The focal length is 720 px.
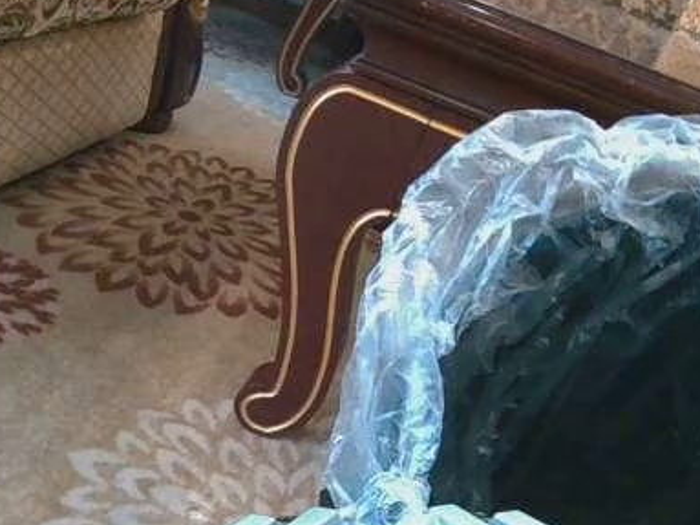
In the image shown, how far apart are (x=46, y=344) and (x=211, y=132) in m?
0.858

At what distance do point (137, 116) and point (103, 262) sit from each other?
1.451 feet

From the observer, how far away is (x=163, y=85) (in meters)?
1.420

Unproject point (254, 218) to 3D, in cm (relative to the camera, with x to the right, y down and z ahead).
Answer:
(-17.3, -7.7, 132.3)

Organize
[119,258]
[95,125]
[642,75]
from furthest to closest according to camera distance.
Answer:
[95,125] → [119,258] → [642,75]

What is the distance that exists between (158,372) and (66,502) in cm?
23.2

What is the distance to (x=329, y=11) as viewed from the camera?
196.1 cm

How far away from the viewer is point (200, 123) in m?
1.638

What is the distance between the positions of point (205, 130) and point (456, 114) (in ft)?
3.508

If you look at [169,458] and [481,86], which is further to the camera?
[169,458]

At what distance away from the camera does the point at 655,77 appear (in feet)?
1.878

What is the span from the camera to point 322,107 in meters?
0.670

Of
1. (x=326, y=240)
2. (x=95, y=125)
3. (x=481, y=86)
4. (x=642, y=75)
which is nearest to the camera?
(x=642, y=75)

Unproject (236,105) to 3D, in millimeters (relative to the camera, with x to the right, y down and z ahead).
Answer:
(-283, -387, 1832)

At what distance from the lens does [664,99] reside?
572mm

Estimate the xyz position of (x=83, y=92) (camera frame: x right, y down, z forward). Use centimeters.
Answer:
(-41.8, -26.4, 114.4)

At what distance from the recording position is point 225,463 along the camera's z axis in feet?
2.551

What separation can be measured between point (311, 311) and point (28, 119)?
0.551 meters

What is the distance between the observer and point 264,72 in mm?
2176

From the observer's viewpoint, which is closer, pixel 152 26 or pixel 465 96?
pixel 465 96

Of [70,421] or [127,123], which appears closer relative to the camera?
[70,421]

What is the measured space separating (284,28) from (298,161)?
2171 mm

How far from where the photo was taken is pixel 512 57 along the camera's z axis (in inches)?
23.28
